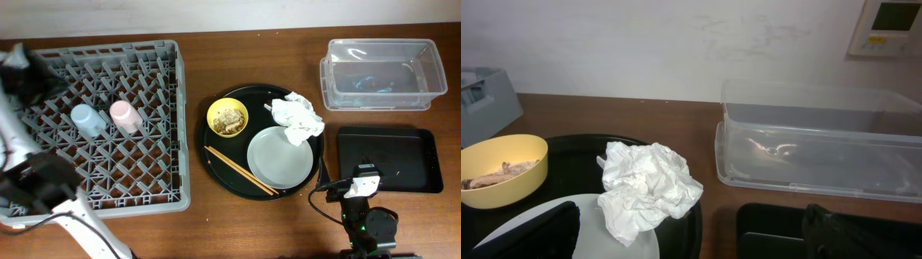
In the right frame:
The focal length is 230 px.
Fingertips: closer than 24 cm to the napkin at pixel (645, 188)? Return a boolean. True
